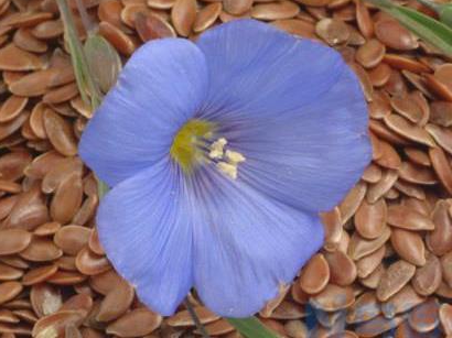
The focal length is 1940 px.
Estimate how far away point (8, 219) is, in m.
0.16
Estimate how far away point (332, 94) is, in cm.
15.0
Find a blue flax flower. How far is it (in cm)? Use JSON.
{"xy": [223, 163], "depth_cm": 15.4}
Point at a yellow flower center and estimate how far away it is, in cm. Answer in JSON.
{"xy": [204, 149], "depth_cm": 15.7}
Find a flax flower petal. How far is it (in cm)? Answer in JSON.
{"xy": [287, 112], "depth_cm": 15.2}
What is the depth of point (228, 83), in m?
0.15
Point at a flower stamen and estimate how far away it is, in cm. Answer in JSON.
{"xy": [225, 157], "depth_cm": 15.6}
